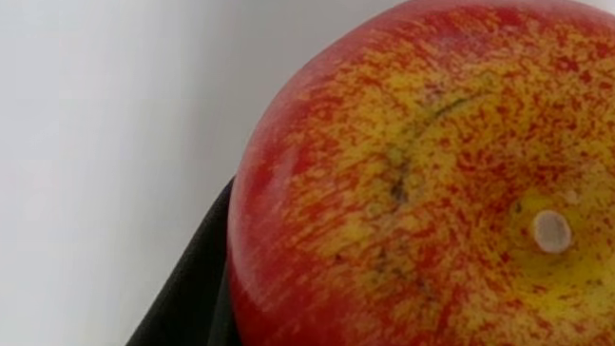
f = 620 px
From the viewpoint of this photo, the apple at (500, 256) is 6.6 centimeters away.
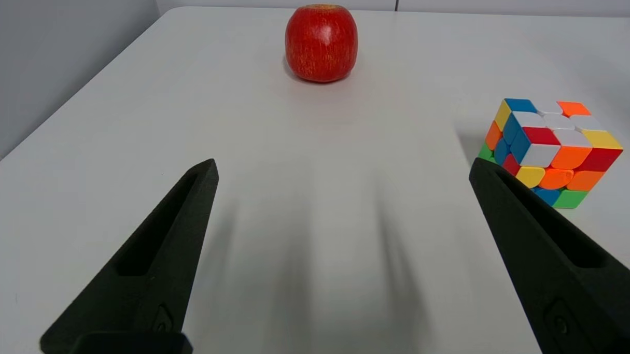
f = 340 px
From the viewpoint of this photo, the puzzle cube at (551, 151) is 19.9 centimeters away.
